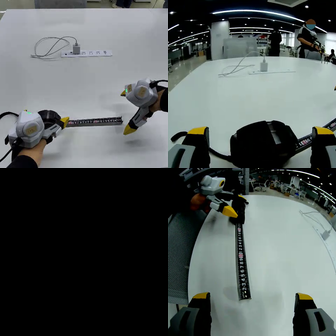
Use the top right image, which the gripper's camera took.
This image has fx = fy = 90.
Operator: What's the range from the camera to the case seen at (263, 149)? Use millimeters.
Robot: 63 mm
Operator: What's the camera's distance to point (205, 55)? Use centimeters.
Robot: 455.7 cm
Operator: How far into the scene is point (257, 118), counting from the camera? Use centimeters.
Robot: 20.0 cm
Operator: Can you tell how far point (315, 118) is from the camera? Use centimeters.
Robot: 17.8 cm
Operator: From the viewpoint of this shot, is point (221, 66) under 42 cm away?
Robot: Nope
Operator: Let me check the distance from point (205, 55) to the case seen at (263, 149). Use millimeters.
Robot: 5570 mm
